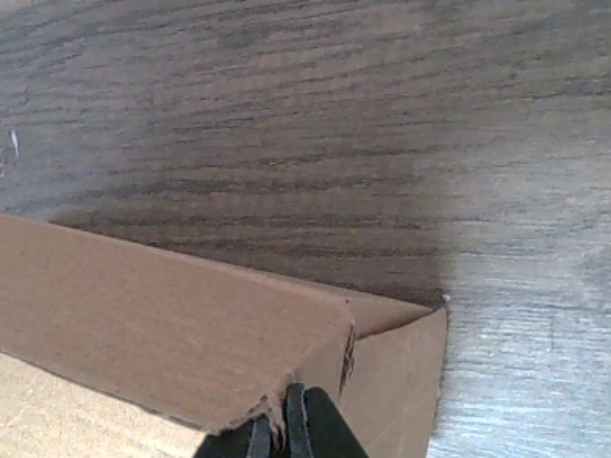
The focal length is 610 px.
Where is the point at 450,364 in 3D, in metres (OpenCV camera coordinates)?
(0.048, 0.045, 0.206)

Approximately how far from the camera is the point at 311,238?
220mm

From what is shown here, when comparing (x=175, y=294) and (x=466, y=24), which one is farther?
(x=466, y=24)

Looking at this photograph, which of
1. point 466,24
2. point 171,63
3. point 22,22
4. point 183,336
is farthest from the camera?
point 22,22

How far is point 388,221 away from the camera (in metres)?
0.208

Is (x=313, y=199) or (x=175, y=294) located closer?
(x=175, y=294)

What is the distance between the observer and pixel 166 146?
0.240 m

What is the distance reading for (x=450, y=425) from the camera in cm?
20.9

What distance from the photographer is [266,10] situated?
21.6 centimetres

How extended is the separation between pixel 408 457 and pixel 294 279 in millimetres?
72

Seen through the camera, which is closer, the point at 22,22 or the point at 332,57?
the point at 332,57

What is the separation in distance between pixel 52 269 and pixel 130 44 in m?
0.149

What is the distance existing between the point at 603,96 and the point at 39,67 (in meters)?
0.224

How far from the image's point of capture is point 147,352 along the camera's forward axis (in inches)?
3.67

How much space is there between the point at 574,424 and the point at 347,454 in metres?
0.149

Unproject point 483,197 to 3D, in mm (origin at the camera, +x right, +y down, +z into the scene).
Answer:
(56, -10, 195)

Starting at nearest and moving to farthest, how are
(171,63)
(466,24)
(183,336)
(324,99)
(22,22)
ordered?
(183,336), (466,24), (324,99), (171,63), (22,22)

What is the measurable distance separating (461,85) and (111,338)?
0.461 ft

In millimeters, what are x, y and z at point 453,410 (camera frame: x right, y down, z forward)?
(49, 60, 208)

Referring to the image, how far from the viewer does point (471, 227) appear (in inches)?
7.80

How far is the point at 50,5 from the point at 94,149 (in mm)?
67

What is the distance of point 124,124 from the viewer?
247 millimetres

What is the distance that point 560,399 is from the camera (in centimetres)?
19.4
